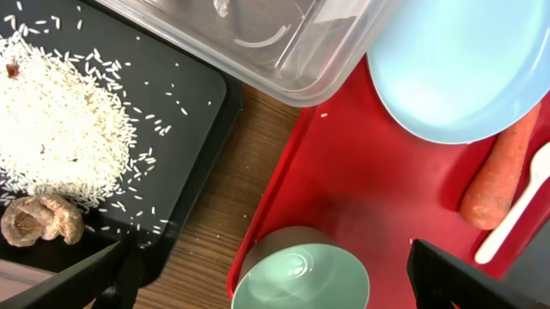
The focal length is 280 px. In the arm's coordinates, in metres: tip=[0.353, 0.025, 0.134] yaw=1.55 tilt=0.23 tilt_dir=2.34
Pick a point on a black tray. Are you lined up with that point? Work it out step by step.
Black tray: at (170, 188)
Where the gripper would land: (246, 145)
Gap right in the image ≈ -0.064 m
Gap up in the image ≈ -0.035 m
Image right, in the arm's axes = (cos(yaw), sin(yaw)) = (cos(1.55), sin(1.55)) = (0.021, 1.000)
Image up, in the arm's axes = (-sin(yaw), cos(yaw)) = (-1.000, 0.021)
Move = gap right * image right + gap up * image up = -0.064 * (0.021, 1.000) + (-0.035) * (-1.000, 0.021) = (0.034, -0.065) m
Target = tip + move = (0.353, 0.025) + (0.034, -0.065) = (0.387, -0.040) m
Distance to move = sqrt(0.034^2 + (-0.065)^2) = 0.073 m
Lined up (within 0.02 m)? 0.073 >= 0.02, so no
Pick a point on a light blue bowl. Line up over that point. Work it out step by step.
Light blue bowl: at (459, 54)
Where the gripper would land: (246, 145)
Gap right in the image ≈ 0.177 m
Gap up in the image ≈ 0.076 m
Image right, in the arm's axes = (cos(yaw), sin(yaw)) = (cos(1.55), sin(1.55)) = (0.021, 1.000)
Image up, in the arm's axes = (-sin(yaw), cos(yaw)) = (-1.000, 0.021)
Move = gap right * image right + gap up * image up = 0.177 * (0.021, 1.000) + 0.076 * (-1.000, 0.021) = (-0.072, 0.179) m
Target = tip + move = (0.353, 0.025) + (-0.072, 0.179) = (0.281, 0.204) m
Distance to move = sqrt((-0.072)^2 + 0.179^2) = 0.193 m
Lined up to begin with (within 0.02 m)? 0.193 >= 0.02, so no
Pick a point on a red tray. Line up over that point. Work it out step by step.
Red tray: at (369, 184)
Where the gripper would land: (246, 145)
Gap right in the image ≈ 0.114 m
Gap up in the image ≈ -0.041 m
Image right, in the arm's axes = (cos(yaw), sin(yaw)) = (cos(1.55), sin(1.55)) = (0.021, 1.000)
Image up, in the arm's axes = (-sin(yaw), cos(yaw)) = (-1.000, 0.021)
Move = gap right * image right + gap up * image up = 0.114 * (0.021, 1.000) + (-0.041) * (-1.000, 0.021) = (0.043, 0.113) m
Target = tip + move = (0.353, 0.025) + (0.043, 0.113) = (0.396, 0.138) m
Distance to move = sqrt(0.043^2 + 0.113^2) = 0.121 m
Lined up to begin with (within 0.02 m)? 0.121 >= 0.02, so no
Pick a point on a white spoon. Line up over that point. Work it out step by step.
White spoon: at (493, 241)
Where the gripper would land: (246, 145)
Gap right in the image ≈ 0.265 m
Gap up in the image ≈ -0.115 m
Image right, in the arm's axes = (cos(yaw), sin(yaw)) = (cos(1.55), sin(1.55)) = (0.021, 1.000)
Image up, in the arm's axes = (-sin(yaw), cos(yaw)) = (-1.000, 0.021)
Move = gap right * image right + gap up * image up = 0.265 * (0.021, 1.000) + (-0.115) * (-1.000, 0.021) = (0.121, 0.263) m
Target = tip + move = (0.353, 0.025) + (0.121, 0.263) = (0.474, 0.288) m
Distance to move = sqrt(0.121^2 + 0.263^2) = 0.289 m
Lined up to begin with (within 0.02 m)? 0.289 >= 0.02, so no
